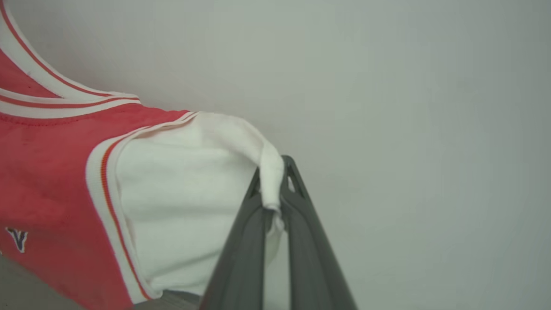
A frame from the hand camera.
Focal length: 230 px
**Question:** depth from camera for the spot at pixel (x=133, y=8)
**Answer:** ~9.5 inches.

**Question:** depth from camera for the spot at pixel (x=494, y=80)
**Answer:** ~9.2 inches.

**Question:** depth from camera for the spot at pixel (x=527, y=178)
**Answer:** ~11.7 inches.

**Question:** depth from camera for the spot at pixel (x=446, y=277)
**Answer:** ~16.2 inches.

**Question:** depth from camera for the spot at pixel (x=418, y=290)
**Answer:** ~17.3 inches.

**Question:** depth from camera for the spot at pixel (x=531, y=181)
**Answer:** ~11.7 inches.

